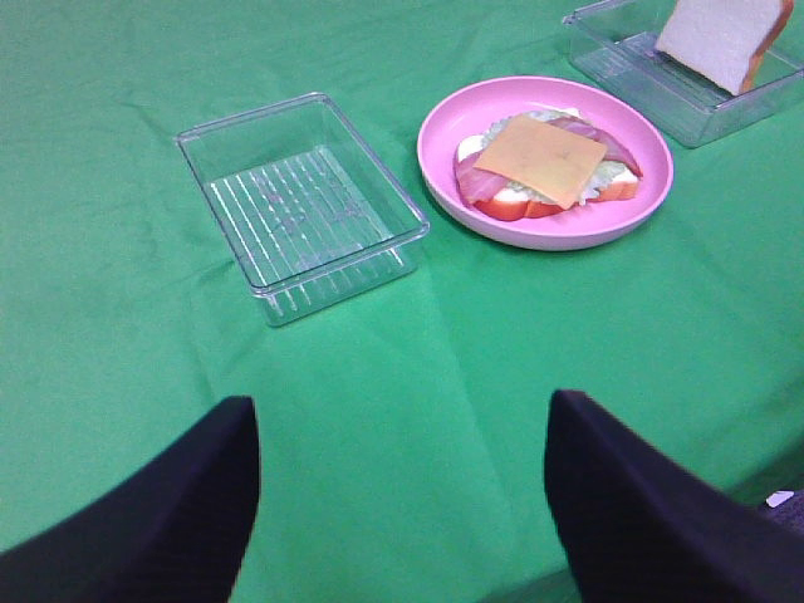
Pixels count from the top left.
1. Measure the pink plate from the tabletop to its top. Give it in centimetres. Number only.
3.0
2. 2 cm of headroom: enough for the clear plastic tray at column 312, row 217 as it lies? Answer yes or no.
No
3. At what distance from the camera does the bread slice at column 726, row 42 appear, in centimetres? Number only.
61.1
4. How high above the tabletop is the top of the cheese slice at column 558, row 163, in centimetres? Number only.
3.9
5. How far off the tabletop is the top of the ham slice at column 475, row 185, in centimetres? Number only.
3.0
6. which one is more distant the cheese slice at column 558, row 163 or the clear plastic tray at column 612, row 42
clear plastic tray
